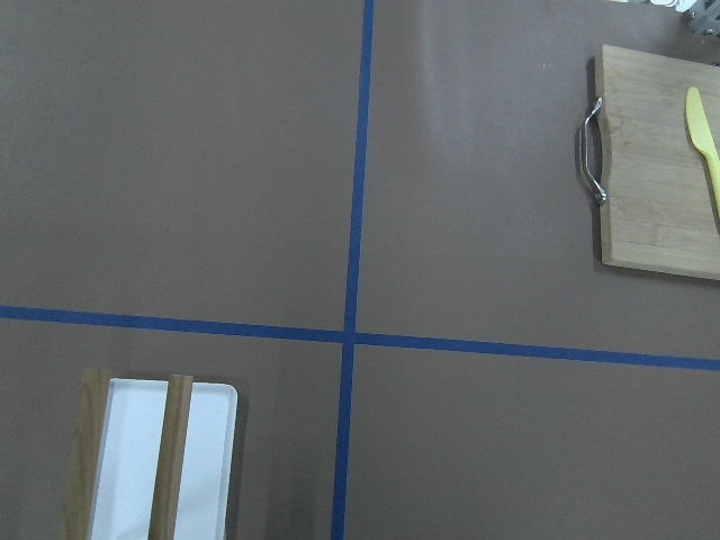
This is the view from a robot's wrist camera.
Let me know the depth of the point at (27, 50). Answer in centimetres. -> 47.9 centimetres.
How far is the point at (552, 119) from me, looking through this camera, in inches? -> 21.0 inches.
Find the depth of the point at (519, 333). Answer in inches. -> 18.6 inches.
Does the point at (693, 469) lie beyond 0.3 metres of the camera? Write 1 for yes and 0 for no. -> 1
